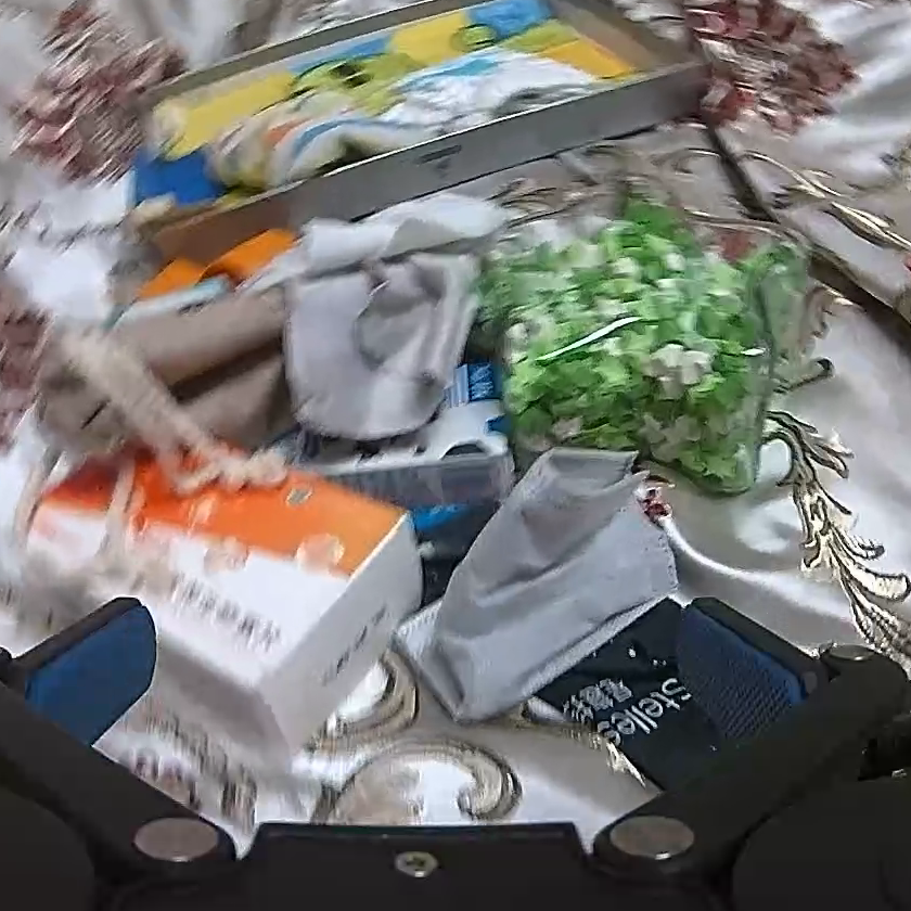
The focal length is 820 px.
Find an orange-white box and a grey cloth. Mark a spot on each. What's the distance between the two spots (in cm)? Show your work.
Orange-white box: at (277, 594), depth ≈ 22.8 cm
Grey cloth: at (572, 561), depth ≈ 24.1 cm
Offset across the image ≈ 8.7 cm
Depth offset = 24.1 − 22.8 = 1.3 cm
Total distance = √(offset across the image² + depth offset²) = √(8.7² + 1.3²) = 8.8 cm
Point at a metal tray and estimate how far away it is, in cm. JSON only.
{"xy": [668, 86], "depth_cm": 45.8}
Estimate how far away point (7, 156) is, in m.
0.53
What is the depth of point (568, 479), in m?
0.23
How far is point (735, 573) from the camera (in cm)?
27.0
